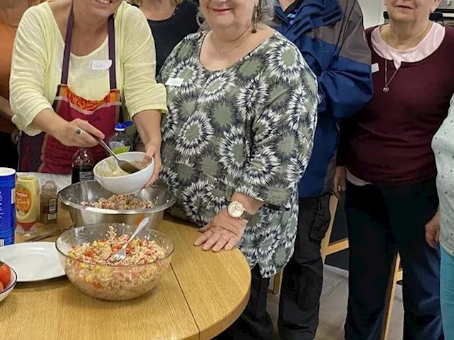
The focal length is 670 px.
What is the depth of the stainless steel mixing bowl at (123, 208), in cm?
177.0
